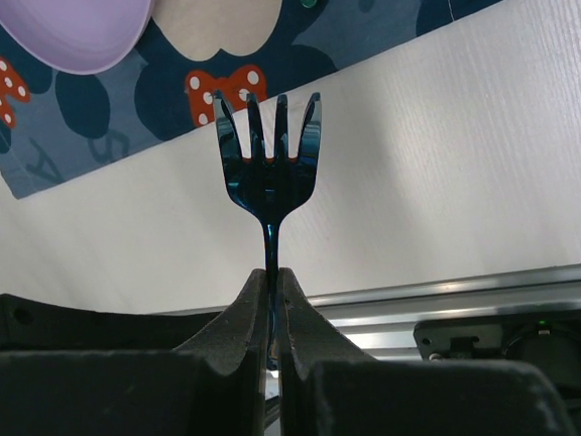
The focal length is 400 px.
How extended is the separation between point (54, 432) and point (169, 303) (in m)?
0.48

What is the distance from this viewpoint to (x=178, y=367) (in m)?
0.03

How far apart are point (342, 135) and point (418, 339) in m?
0.20

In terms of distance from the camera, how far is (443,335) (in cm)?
34.4

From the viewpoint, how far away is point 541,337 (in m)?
0.29

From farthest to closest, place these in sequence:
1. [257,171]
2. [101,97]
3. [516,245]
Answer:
[101,97] → [516,245] → [257,171]

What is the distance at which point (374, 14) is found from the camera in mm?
252

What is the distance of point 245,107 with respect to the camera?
31.7cm

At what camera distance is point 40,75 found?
38.6 centimetres

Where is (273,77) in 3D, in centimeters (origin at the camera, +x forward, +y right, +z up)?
(29.7, -1.3, 10.6)

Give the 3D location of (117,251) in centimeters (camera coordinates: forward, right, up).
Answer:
(47.7, -21.1, -4.1)

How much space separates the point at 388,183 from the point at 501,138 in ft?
0.27

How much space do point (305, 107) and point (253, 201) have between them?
189 mm

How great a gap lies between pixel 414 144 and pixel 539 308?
0.16 m

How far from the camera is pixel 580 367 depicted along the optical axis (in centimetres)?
26.0

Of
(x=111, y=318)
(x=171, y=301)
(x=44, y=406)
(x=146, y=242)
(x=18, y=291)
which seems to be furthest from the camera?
(x=18, y=291)

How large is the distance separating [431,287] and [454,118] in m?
0.14

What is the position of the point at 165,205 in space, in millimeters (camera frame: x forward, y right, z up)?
(407, -129, 13)

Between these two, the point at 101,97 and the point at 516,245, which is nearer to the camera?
the point at 516,245

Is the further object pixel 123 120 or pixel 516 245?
pixel 123 120

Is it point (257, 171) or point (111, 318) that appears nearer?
point (257, 171)

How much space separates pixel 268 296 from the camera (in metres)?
0.11

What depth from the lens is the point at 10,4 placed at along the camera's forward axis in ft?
1.12
